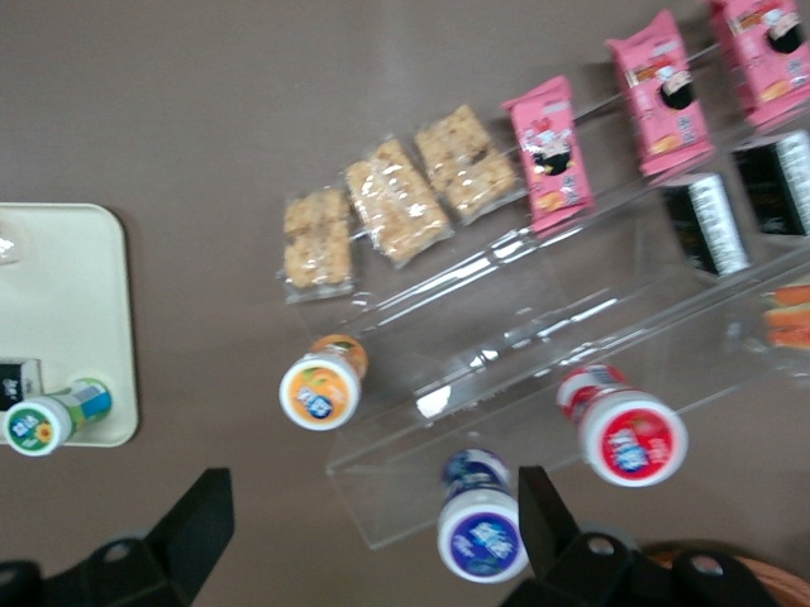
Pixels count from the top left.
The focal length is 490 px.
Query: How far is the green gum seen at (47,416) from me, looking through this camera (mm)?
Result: 458 mm
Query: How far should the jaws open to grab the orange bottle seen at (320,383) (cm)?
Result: 5 cm
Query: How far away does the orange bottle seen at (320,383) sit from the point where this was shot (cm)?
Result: 35 cm
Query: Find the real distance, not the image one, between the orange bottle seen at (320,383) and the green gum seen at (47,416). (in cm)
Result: 30 cm
